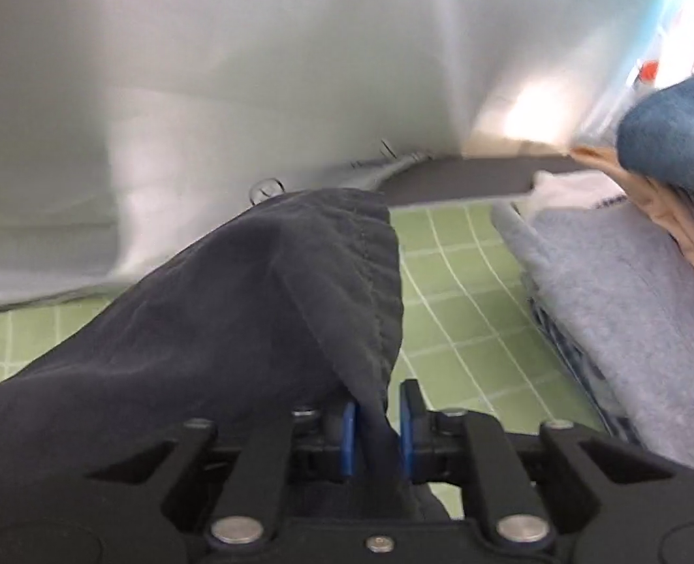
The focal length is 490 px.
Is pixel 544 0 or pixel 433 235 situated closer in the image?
pixel 544 0

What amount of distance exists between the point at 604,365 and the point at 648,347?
1.19 inches

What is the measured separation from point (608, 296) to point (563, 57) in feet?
0.74

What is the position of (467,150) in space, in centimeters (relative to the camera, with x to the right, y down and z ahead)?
(11.0, -12.1, 42.6)

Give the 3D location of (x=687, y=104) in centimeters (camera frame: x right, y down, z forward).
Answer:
(22.0, -11.5, 24.3)

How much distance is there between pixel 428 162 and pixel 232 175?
0.581 feet

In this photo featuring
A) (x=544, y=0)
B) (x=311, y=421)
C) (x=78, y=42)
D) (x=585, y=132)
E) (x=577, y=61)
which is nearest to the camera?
(x=311, y=421)

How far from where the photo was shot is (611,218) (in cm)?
31.2

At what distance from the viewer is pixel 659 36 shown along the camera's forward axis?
373 millimetres

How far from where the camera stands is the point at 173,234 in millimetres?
336

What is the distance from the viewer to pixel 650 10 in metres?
0.33

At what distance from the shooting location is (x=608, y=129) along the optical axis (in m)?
0.45

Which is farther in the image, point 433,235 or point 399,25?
point 433,235

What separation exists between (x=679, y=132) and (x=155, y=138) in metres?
0.32

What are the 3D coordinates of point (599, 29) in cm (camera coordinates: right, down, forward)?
(21.3, -21.7, 33.2)

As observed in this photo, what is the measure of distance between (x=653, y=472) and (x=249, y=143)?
11.95 inches

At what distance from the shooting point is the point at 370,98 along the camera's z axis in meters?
0.32

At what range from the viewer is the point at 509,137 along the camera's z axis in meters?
0.43

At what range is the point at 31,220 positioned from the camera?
0.27 meters

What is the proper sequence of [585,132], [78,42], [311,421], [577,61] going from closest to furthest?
[311,421] < [78,42] < [577,61] < [585,132]

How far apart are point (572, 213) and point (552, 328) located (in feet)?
0.29

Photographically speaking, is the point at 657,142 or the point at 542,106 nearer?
the point at 657,142

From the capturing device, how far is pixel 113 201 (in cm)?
29.0
